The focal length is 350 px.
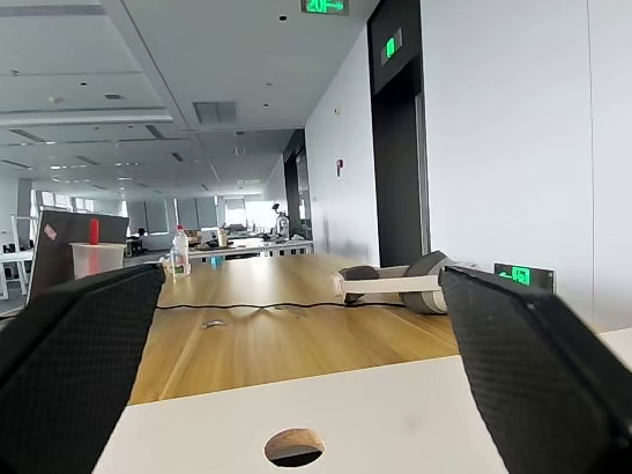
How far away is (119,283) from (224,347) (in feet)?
1.66

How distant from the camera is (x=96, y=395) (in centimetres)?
6.4

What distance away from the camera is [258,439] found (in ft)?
0.95

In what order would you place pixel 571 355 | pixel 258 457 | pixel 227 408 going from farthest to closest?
1. pixel 227 408
2. pixel 258 457
3. pixel 571 355

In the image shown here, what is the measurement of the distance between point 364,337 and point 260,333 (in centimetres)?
18.1

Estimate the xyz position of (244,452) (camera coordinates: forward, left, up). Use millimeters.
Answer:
(276, 58, -176)

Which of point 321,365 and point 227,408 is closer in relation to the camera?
point 227,408

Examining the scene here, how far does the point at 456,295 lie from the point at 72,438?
0.274 feet

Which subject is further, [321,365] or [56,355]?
[321,365]

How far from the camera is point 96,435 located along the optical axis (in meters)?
0.06

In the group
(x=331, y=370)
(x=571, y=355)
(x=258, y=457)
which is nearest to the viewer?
(x=571, y=355)

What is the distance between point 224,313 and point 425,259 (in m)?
0.43

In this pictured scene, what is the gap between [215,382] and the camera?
41.8 cm

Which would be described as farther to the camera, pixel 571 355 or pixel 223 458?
pixel 223 458

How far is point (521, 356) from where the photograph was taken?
0.203ft

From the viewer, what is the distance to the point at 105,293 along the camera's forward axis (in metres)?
0.07

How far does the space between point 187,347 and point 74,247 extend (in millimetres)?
261

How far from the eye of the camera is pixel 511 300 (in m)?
0.06

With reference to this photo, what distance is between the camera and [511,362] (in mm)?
64

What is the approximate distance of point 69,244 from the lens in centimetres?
58.3

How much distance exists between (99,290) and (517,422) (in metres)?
0.08

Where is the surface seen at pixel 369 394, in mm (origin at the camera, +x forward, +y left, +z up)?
(352, -55, -162)

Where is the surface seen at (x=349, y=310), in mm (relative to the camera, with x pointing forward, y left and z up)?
(695, -67, -148)
